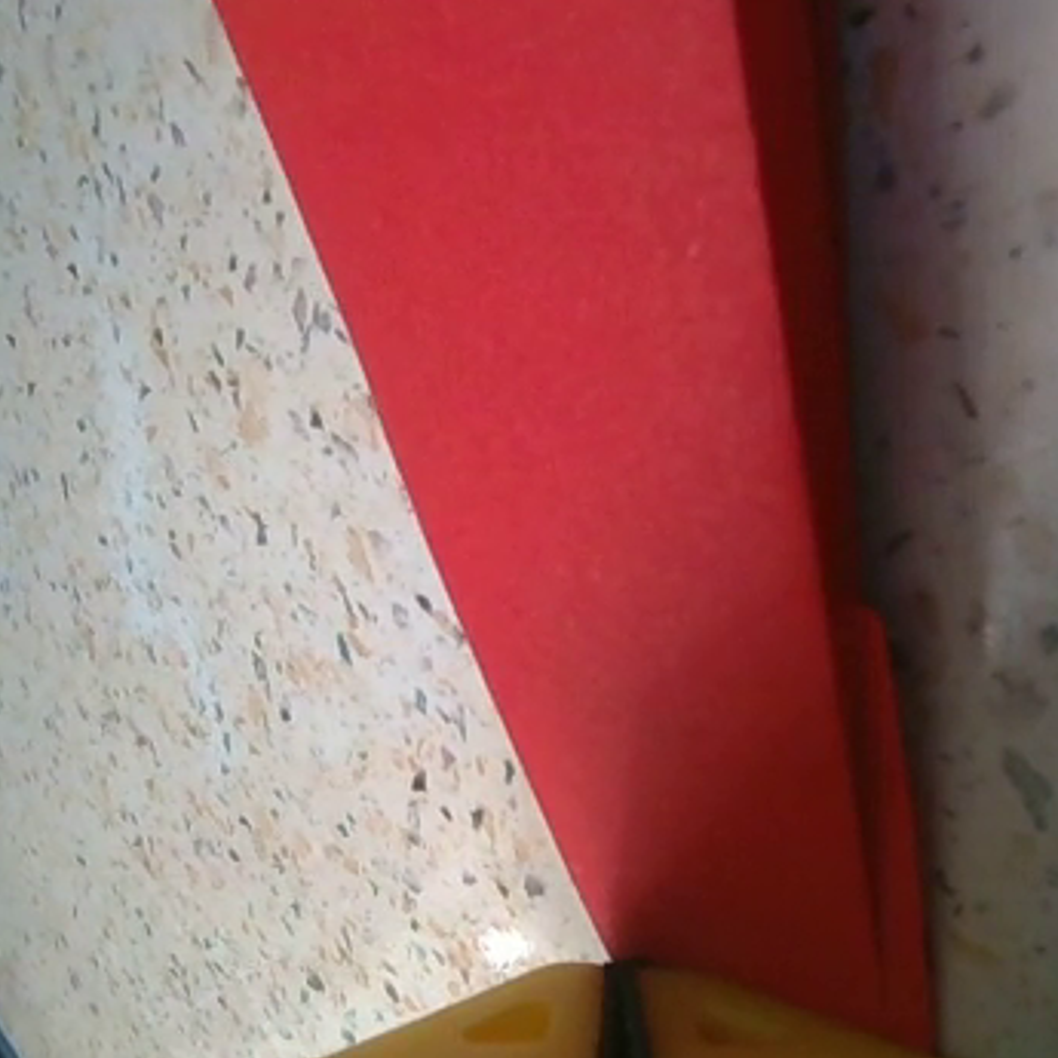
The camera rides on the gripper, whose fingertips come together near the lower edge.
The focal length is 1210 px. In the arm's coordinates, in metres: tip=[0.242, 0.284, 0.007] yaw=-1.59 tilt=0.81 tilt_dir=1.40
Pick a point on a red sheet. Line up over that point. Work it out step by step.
Red sheet: at (538, 62)
Going straight down, the gripper lands at: (658, 1004)
Error right in the image ≈ -0.002 m
Error up in the image ≈ 0.069 m
Image right, in the arm's axes = (cos(yaw), sin(yaw)) = (cos(-1.59), sin(-1.59)) = (-0.019, -1.000)
Image up, in the arm's axes = (-sin(yaw), cos(yaw)) = (1.000, -0.019)
Move = error right × image right + error up × image up = -0.002 × (-0.019, -1.000) + 0.069 × (1.000, -0.019) = (0.069, 0.001) m
New position = tip + move = (0.242, 0.284) + (0.069, 0.001) = (0.311, 0.285) m
Distance to move = √(0.069² + 0.001²) = 0.069 m
Lined up to begin with (within 0.02 m)? 0.069 ≥ 0.02, so no
